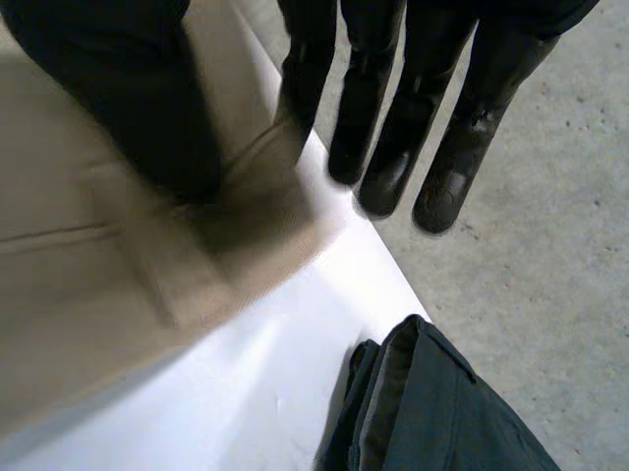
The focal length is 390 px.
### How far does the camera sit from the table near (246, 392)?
19.3 centimeters.

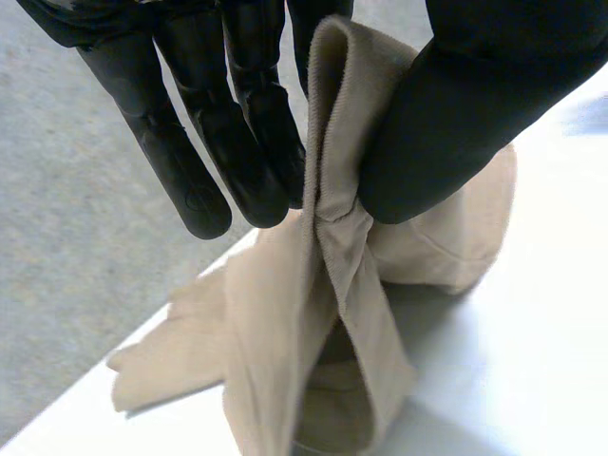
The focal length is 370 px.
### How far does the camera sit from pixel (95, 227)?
58.6 centimeters.

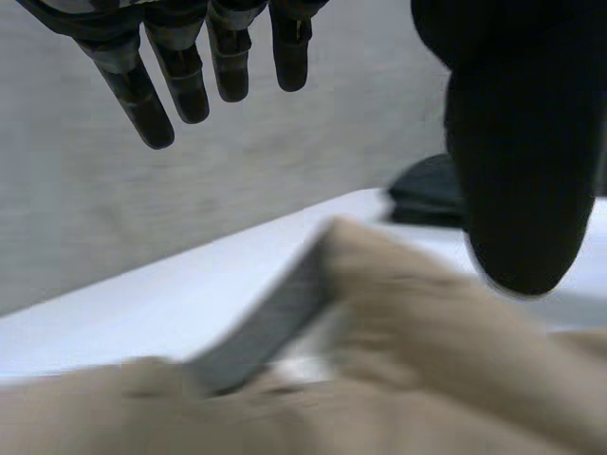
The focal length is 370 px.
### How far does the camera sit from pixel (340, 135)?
94.6 centimeters.

